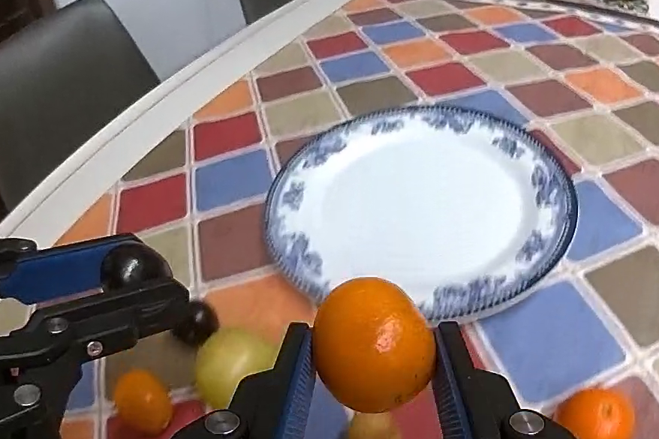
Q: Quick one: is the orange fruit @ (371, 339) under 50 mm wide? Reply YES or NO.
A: YES
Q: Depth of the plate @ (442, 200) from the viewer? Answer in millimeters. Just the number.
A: 329
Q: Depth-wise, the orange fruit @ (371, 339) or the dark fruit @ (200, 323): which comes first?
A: orange fruit
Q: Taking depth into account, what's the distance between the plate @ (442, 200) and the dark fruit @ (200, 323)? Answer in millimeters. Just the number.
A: 184
